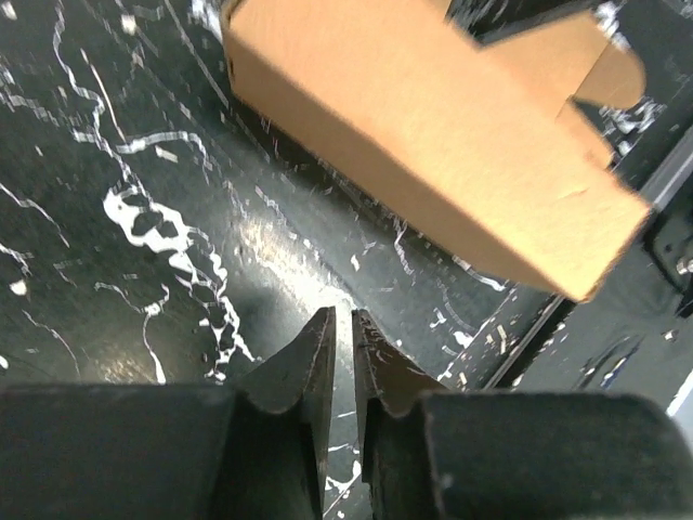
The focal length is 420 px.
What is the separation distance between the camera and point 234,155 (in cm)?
22.1

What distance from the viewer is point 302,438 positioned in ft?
0.222

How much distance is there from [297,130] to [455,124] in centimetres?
8.4

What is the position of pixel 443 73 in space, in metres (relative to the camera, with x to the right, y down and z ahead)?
(0.034, -0.068, 0.149)

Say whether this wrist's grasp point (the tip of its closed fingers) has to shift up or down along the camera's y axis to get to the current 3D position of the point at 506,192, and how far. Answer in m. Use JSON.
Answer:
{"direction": "up", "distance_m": 0.047}

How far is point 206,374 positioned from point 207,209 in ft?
0.279

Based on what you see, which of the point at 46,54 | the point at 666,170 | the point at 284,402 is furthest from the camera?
the point at 666,170

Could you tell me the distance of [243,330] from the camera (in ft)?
0.733

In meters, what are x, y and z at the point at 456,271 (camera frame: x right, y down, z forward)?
(0.067, 0.005, 0.263)

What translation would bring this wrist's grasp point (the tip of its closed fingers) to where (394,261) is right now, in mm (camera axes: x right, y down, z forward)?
(29, -21, 101)

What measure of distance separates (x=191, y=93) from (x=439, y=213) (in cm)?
13.9

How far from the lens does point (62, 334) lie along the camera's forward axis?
197 millimetres

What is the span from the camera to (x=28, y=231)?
0.632 feet

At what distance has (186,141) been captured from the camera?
0.214m

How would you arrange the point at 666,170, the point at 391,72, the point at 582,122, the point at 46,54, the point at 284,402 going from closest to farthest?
1. the point at 284,402
2. the point at 391,72
3. the point at 46,54
4. the point at 582,122
5. the point at 666,170

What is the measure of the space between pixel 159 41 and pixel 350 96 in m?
0.127

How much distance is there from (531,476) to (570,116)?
31.7cm

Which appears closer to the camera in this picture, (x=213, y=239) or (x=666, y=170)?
(x=213, y=239)

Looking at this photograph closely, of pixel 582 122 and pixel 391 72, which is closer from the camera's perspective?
pixel 391 72

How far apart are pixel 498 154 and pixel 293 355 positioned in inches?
4.40

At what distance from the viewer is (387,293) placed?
24.9cm

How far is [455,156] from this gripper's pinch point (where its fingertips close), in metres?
0.073

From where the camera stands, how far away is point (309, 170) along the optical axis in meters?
0.234

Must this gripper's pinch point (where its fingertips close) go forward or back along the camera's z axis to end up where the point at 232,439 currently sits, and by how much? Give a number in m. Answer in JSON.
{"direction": "back", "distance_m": 0.110}

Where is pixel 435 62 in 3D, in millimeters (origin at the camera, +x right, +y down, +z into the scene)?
(31, -71, 148)

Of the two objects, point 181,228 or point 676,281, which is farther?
point 676,281

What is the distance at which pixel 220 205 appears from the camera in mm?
219
